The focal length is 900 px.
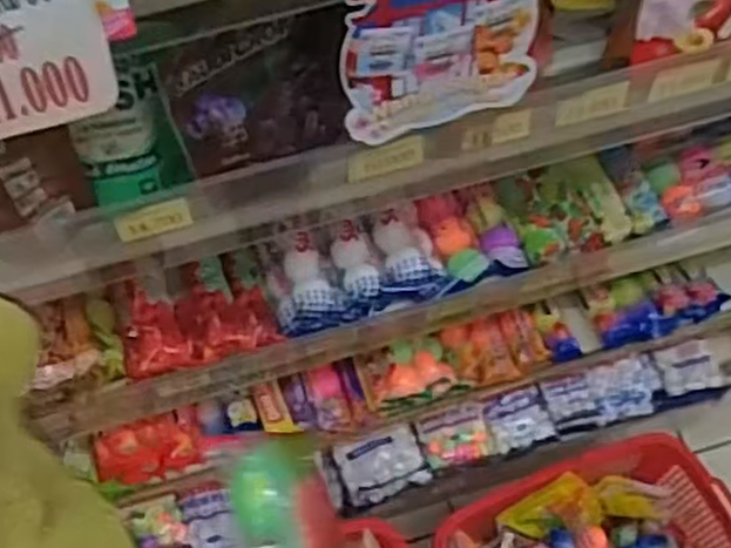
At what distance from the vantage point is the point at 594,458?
124.5 cm

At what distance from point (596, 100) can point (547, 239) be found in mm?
239

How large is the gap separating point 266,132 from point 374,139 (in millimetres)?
148

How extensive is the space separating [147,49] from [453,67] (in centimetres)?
19.7

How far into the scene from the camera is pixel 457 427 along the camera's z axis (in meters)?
1.24

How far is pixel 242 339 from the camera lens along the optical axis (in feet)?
2.70

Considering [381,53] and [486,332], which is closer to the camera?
[381,53]

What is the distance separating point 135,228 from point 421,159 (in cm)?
20.9

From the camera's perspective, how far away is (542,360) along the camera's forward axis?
3.645 feet

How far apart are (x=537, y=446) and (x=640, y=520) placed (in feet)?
0.56

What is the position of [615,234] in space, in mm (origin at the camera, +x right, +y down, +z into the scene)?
(242, -37, 899)

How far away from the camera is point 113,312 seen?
868 millimetres

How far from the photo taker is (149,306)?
2.697 ft

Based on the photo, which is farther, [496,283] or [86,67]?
[496,283]

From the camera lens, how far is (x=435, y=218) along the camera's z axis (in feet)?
3.00

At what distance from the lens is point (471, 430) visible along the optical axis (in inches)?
48.79

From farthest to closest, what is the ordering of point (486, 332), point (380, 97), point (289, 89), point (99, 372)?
1. point (486, 332)
2. point (99, 372)
3. point (289, 89)
4. point (380, 97)

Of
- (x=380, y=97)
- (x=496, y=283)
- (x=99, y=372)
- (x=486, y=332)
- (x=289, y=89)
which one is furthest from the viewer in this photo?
(x=486, y=332)

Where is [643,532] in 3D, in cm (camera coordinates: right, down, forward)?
(39.5, 36.9, 127.1)

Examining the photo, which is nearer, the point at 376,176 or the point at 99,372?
the point at 376,176

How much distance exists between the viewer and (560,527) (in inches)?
48.12

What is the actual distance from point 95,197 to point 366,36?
263 millimetres

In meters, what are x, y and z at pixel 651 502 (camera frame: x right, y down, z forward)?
(0.407, 0.328, 1.278)
